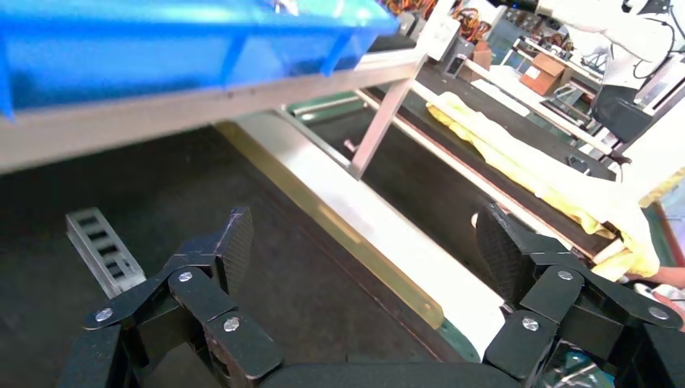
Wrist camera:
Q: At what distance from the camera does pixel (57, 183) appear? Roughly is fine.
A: 38 cm
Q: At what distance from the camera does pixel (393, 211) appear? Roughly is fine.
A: 63 cm
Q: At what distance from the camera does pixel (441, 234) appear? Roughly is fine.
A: 125 cm
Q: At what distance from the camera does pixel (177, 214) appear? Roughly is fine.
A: 42 cm
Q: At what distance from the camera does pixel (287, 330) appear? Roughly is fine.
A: 38 cm
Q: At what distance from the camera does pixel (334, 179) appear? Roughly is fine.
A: 63 cm
